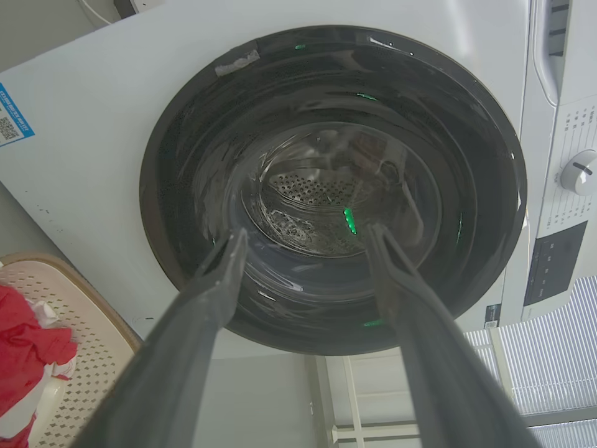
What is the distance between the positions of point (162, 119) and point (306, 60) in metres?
0.17

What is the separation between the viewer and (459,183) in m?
0.38

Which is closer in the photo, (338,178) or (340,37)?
(340,37)

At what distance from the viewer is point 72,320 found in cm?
47.0

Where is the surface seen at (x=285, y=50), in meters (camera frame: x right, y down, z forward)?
(-0.014, -0.173, 0.299)

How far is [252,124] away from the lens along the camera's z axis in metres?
0.35

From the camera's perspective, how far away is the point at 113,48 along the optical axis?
1.117ft

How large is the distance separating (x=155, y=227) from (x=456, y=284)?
0.44 meters

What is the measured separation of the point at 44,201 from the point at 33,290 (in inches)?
5.48

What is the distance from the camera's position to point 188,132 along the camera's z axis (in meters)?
0.35

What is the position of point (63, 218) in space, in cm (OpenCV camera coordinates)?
(-37.6, -0.9, 49.5)

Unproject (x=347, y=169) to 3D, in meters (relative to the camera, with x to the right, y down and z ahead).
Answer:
(0.071, -0.080, 0.442)

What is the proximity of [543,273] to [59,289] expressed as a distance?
0.76 metres

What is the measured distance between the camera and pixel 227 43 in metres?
0.32

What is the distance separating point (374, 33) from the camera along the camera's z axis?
0.29 m

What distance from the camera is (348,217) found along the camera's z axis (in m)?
0.49

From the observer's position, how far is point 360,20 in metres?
0.29

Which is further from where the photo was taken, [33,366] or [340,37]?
[33,366]

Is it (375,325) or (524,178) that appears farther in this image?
(375,325)

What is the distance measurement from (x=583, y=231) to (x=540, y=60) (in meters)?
0.31

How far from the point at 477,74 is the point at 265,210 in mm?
336
